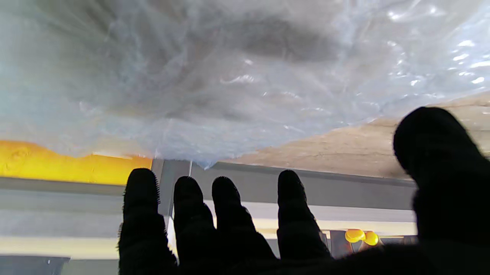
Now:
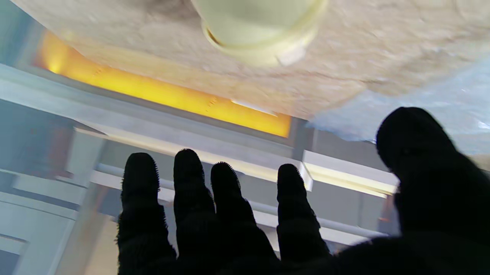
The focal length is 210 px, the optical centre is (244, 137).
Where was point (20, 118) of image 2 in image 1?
out of view
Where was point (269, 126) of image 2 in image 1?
[118, 176]
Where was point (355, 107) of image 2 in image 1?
[197, 139]
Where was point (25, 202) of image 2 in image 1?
out of view
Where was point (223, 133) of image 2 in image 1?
[37, 199]
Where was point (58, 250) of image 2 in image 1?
out of view
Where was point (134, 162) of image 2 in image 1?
on the gripper
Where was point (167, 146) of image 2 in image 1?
out of view
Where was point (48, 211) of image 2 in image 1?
out of view
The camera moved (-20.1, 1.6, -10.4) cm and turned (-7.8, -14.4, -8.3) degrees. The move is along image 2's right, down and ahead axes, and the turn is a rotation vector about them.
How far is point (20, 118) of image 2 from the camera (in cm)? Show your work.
Same point in image 1: out of view, so can't triangulate
Estimated depth ≈ 47.4 cm
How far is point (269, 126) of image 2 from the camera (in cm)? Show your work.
Same point in image 1: (118, 176)
Lens distortion: small
With the camera's turn undone = (118, 176) rotated by (7.8, 14.4, 8.3) degrees = (181, 132)
Disparity in x = 181 - 269 = -88 px
Pixels from centre = 181 - 244 = -63 px
Depth = (focal length * move right - pixels from centre * move ahead) / disparity = (210 * (-20.1) - (-63) * (-10.4)) / (-88) = (-4221 - 655.2) / (-88) = -4876.2 / (-88) = 55.4 cm
